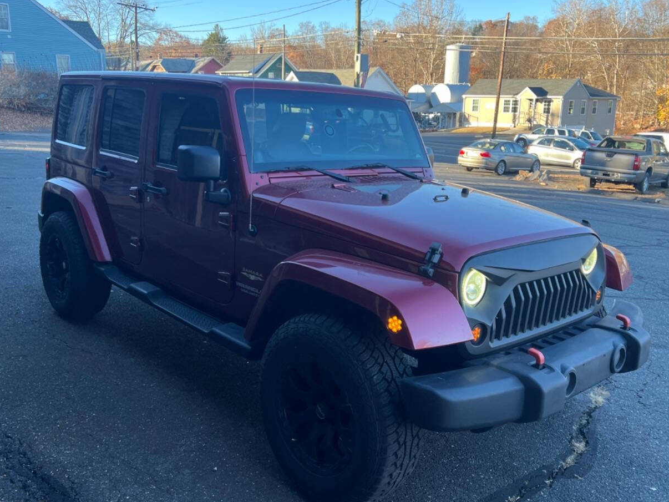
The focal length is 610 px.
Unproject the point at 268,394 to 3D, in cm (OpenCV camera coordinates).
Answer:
(-34, 73, 311)

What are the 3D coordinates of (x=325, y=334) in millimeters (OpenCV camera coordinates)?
(-39, 378, 2772)

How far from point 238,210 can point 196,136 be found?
2.24 ft

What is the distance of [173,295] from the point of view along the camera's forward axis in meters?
4.18

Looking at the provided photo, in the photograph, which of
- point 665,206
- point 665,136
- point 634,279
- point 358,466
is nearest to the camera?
point 358,466

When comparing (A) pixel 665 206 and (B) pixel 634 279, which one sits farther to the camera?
(A) pixel 665 206

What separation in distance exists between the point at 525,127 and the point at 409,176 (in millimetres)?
61031

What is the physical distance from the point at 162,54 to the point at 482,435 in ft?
190

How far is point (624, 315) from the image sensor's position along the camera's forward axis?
336cm

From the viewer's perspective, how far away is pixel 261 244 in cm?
336

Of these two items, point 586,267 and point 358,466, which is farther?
point 586,267

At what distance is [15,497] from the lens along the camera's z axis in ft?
9.58

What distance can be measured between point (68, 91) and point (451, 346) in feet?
13.9

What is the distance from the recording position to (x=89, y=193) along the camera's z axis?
15.8ft

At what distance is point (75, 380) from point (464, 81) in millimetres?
78790

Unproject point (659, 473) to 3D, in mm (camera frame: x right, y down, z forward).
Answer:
(1782, 1221, 3350)

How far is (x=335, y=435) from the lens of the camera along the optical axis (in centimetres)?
288

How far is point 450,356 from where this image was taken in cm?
275

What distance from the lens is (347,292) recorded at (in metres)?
2.67

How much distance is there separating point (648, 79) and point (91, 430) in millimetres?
68525

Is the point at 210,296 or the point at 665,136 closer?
the point at 210,296

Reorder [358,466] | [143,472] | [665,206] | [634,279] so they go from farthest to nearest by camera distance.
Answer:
[665,206], [634,279], [143,472], [358,466]

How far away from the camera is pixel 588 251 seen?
323 centimetres
